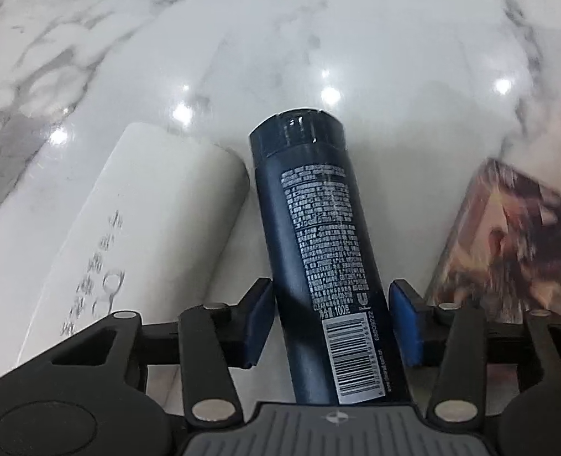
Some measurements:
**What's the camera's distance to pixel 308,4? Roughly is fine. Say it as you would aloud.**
twenty-four centimetres

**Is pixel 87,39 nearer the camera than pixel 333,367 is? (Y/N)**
N

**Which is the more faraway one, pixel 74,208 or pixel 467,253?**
pixel 74,208

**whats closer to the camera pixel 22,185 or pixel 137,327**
pixel 137,327

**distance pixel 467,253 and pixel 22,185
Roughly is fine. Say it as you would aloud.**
twenty-three centimetres

